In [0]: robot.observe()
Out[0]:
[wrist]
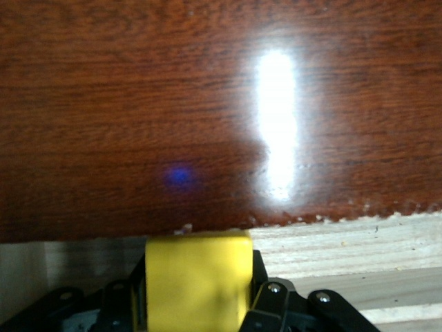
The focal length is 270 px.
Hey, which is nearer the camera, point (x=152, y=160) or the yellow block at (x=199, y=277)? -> point (x=152, y=160)
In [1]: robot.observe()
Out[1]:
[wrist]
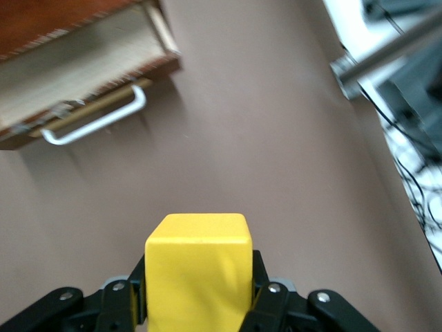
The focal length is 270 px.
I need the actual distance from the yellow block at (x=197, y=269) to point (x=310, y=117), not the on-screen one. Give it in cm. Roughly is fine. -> 54
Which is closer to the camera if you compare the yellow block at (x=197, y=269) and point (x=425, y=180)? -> yellow block at (x=197, y=269)
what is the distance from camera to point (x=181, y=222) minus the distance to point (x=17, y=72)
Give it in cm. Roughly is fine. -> -28
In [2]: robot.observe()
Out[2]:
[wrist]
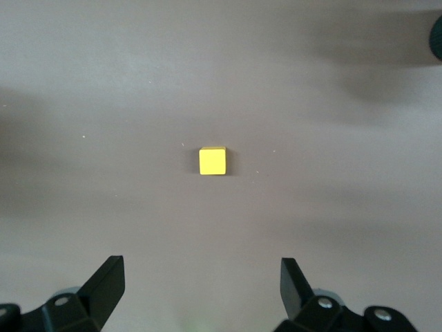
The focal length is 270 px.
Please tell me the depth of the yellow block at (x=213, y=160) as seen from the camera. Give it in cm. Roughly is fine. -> 52
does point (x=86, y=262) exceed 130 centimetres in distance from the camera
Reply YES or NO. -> NO
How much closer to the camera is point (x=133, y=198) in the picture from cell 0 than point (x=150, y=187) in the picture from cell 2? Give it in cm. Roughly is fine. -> 51
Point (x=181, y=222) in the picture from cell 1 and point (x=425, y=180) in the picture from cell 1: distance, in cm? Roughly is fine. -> 65
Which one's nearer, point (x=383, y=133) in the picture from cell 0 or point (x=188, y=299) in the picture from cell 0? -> point (x=383, y=133) in the picture from cell 0
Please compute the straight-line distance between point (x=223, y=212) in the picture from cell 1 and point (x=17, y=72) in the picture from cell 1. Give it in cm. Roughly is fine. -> 46
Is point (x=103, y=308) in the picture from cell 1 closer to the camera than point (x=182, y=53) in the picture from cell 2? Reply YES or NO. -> YES
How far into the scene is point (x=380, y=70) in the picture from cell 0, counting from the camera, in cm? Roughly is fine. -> 9
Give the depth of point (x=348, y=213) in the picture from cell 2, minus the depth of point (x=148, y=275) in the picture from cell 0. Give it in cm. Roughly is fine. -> 44
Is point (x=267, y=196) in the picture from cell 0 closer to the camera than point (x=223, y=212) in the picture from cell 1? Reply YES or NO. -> YES
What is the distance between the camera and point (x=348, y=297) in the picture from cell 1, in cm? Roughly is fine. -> 61
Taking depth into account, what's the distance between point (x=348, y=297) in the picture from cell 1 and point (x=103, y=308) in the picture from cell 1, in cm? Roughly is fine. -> 66
